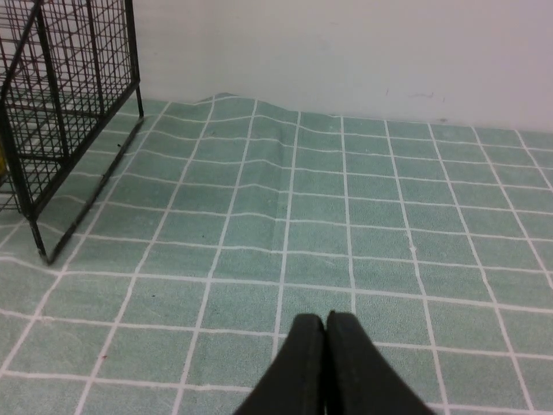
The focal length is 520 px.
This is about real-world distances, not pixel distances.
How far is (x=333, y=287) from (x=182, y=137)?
241 mm

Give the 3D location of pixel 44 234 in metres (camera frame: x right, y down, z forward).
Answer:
(-0.165, 0.019, 0.386)

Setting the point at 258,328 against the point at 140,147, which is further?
the point at 140,147

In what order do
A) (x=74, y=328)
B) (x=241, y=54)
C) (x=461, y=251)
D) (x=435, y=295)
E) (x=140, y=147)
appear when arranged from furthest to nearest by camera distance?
(x=241, y=54) → (x=140, y=147) → (x=461, y=251) → (x=435, y=295) → (x=74, y=328)

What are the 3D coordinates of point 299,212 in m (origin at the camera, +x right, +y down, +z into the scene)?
(0.019, 0.005, 0.429)

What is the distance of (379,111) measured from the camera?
0.578m

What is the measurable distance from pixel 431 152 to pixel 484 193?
7.7cm

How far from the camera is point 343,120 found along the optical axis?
0.567 m

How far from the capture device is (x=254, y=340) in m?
0.318

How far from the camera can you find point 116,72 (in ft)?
1.706

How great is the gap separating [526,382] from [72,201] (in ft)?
1.143

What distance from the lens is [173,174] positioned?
1.532 ft

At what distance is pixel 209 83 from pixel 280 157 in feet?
0.451

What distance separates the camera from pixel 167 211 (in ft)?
1.389

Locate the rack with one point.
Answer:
[72,87]

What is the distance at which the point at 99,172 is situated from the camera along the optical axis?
18.19 inches

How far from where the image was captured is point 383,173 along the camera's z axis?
487mm

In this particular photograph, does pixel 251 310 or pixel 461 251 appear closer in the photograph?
pixel 251 310
